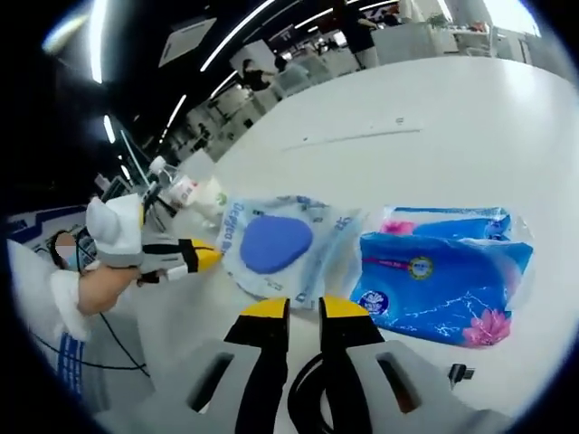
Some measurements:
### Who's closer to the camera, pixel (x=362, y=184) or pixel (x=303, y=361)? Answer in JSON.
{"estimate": "pixel (x=303, y=361)"}

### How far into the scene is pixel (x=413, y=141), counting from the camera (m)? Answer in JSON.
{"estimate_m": 0.213}

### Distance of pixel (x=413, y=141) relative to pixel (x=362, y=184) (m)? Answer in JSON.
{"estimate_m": 0.102}

